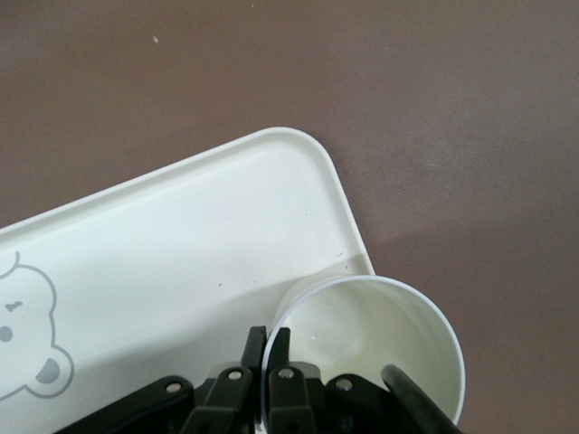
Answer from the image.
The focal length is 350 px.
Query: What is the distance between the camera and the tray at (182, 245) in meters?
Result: 0.211
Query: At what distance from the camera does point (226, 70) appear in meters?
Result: 0.220
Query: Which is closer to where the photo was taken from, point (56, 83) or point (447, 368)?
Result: point (447, 368)
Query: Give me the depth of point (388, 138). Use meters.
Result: 0.220
